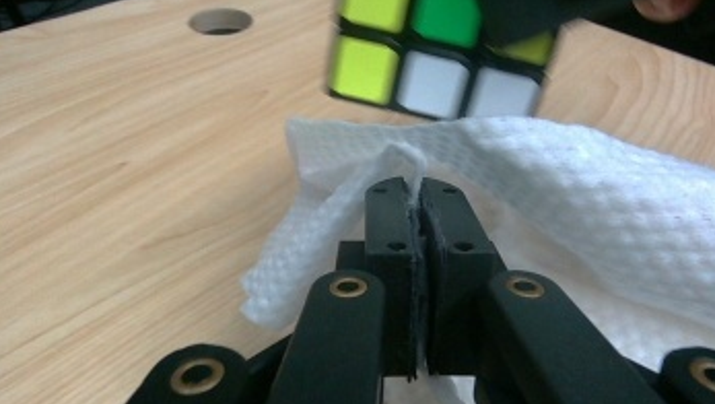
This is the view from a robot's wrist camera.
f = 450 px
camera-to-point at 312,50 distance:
34 centimetres
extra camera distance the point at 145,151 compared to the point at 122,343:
8 centimetres
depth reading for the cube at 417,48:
11 centimetres
